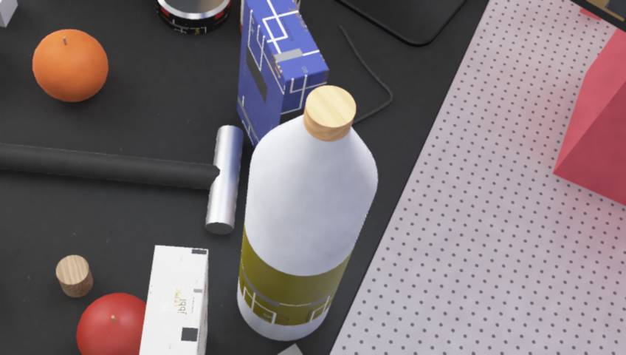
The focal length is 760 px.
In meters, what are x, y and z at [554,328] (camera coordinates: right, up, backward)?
(0.556, -0.346, -1.747)

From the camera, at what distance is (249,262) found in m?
0.598

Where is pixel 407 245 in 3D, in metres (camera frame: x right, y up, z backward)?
(0.226, -0.161, -1.806)

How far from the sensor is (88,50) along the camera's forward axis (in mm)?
755

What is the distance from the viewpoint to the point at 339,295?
0.726m

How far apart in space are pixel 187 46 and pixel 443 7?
12.25 inches

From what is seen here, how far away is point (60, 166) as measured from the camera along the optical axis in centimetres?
73.3

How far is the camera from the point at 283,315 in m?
0.639

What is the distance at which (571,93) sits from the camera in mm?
2102

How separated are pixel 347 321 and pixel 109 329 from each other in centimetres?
111.7

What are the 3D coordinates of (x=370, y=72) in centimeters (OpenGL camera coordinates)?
(6.6, 11.8, -85.9)

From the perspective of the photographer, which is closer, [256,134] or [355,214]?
[355,214]

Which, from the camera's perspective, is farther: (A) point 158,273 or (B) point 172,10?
(B) point 172,10

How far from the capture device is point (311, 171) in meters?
0.474

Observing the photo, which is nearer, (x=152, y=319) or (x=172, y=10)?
(x=152, y=319)

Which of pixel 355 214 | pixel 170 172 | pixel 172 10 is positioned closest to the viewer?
pixel 355 214

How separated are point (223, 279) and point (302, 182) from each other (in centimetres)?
27.0

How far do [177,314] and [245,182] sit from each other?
28.0cm

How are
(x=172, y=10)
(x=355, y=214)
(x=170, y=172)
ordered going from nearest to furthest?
(x=355, y=214)
(x=170, y=172)
(x=172, y=10)

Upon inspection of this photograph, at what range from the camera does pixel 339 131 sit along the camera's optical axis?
1.476 feet

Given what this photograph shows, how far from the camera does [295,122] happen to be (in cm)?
48.3

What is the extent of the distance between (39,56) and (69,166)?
115 mm

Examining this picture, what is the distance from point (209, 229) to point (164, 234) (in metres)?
0.044
